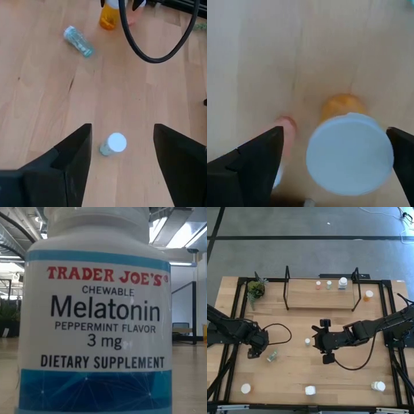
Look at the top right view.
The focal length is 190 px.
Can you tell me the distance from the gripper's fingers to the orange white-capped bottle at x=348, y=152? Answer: I'd put it at 0.017m.
